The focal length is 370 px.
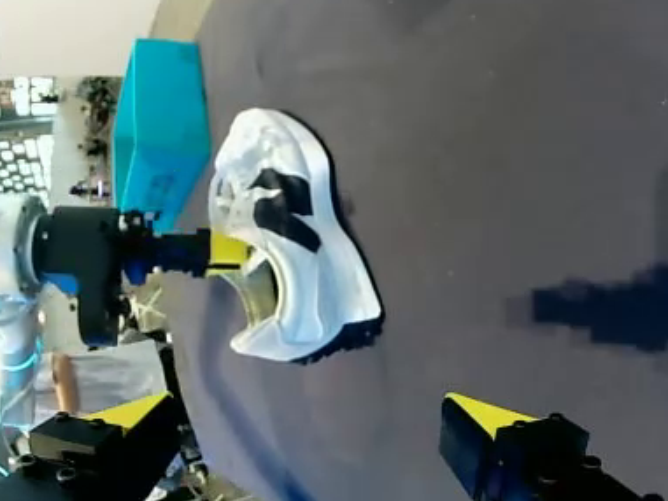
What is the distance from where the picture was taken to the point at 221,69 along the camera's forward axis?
1.849 ft

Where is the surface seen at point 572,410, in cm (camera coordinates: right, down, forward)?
(15.7, 10.1, 18.6)

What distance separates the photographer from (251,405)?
1.854 feet

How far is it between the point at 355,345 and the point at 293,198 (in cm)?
15.3

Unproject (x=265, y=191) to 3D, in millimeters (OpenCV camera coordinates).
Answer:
(-62, -54, 328)

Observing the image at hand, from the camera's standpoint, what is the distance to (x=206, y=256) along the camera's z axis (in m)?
0.304

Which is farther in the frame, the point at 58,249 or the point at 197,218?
the point at 197,218

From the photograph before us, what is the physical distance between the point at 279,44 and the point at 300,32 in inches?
1.84

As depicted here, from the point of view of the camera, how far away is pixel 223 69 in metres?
0.555

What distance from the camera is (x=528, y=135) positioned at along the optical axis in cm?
20.5

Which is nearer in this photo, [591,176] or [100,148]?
[591,176]

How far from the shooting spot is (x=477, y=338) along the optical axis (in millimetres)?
247

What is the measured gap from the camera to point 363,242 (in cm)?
33.3

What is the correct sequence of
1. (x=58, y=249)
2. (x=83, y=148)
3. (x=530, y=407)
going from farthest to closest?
(x=83, y=148)
(x=58, y=249)
(x=530, y=407)

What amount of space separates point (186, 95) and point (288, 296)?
20.58 inches

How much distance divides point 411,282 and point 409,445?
15.3 centimetres

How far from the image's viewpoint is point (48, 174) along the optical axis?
18.669ft

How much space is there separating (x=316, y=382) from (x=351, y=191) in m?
0.224

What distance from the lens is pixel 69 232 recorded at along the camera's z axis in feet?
0.800

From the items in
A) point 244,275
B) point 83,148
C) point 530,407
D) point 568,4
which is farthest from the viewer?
point 83,148

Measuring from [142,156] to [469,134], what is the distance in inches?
20.61

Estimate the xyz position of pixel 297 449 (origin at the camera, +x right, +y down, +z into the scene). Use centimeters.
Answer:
(-4.8, 27.8, 46.1)

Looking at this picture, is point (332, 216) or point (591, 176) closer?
point (591, 176)
